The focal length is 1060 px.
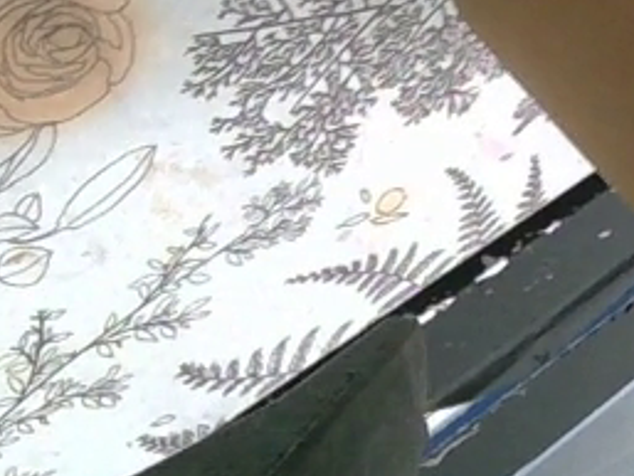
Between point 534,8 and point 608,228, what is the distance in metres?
0.154

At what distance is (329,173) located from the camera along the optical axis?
0.226 m

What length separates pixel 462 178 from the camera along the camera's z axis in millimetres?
253

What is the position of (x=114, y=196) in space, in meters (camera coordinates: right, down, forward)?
(-0.033, -0.008, 0.201)

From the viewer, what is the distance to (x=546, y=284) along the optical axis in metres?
0.305

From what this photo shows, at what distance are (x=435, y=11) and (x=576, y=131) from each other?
5.6cm

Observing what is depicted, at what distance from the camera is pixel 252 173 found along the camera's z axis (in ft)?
0.704

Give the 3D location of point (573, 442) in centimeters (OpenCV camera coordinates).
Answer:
(9.5, 7.7, 38.9)

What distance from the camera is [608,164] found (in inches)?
6.28

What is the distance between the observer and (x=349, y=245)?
0.245 m

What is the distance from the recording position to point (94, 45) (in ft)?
0.584

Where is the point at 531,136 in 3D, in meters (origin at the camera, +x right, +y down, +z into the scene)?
(0.052, -0.025, 0.257)

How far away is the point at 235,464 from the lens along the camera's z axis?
0.097 m

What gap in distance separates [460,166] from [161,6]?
0.092 metres

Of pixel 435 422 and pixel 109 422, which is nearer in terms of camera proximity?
pixel 109 422

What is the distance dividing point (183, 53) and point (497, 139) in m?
0.089

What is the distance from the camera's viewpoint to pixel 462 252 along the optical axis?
0.893ft

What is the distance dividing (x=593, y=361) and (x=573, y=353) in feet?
0.058

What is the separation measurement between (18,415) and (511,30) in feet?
0.394
